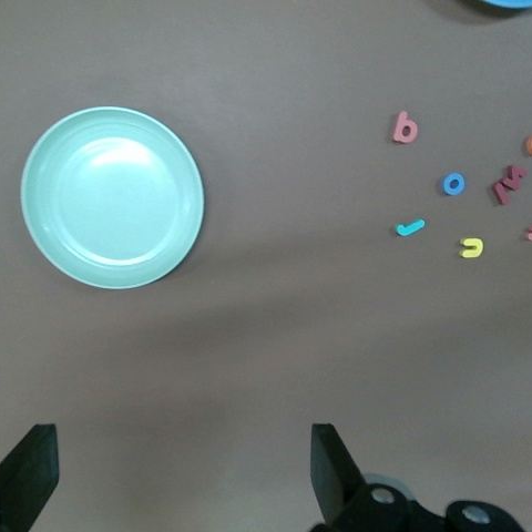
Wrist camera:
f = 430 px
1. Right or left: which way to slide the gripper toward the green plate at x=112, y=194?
Left.
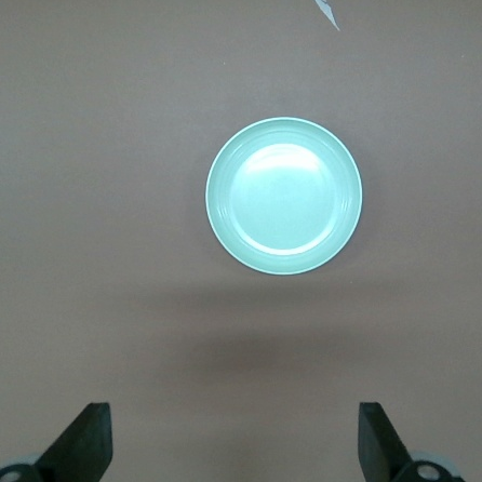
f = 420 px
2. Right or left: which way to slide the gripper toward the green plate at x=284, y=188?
Right.
